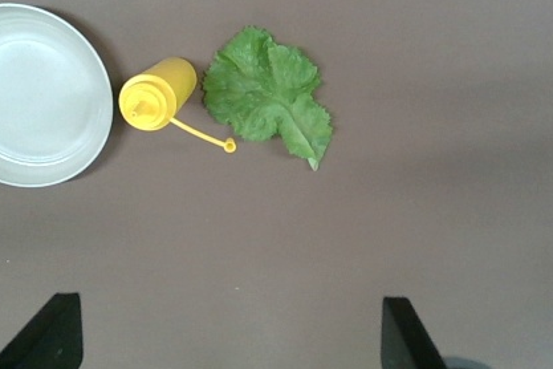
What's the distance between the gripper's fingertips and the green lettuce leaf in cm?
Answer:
39.4 centimetres.
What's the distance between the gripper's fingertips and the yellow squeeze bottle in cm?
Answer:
27.2 centimetres.
